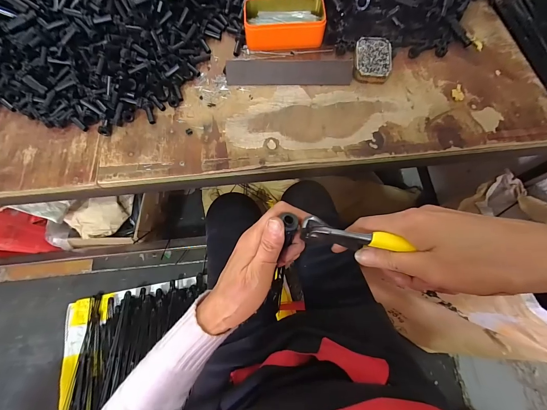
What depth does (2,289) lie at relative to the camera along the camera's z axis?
1.049 m

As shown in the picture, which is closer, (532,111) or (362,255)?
(362,255)

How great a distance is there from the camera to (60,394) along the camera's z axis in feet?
3.010

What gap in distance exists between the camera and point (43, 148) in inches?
16.98

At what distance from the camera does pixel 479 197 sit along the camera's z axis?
601mm

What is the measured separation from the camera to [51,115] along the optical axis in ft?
1.438

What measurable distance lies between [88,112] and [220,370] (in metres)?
0.466

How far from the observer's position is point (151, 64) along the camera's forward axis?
0.444m

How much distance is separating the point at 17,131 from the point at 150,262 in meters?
0.744

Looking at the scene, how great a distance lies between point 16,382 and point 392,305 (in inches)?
52.93

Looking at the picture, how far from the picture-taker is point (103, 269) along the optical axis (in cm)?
108.0

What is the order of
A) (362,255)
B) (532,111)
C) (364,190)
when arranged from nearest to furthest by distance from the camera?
1. (362,255)
2. (532,111)
3. (364,190)

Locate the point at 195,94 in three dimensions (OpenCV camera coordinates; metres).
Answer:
(-0.137, -0.194, 0.467)

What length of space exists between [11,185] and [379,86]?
0.622 m

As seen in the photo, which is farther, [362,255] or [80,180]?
[80,180]

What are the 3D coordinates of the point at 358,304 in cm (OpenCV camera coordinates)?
(15.2, 17.8, 47.5)

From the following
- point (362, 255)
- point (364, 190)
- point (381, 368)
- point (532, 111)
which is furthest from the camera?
point (364, 190)

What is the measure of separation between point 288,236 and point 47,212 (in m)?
0.692

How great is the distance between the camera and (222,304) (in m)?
0.243

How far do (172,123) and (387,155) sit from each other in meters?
0.359

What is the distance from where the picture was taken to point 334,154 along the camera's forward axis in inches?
16.82

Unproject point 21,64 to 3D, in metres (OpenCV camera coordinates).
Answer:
(-0.428, -0.238, 0.453)
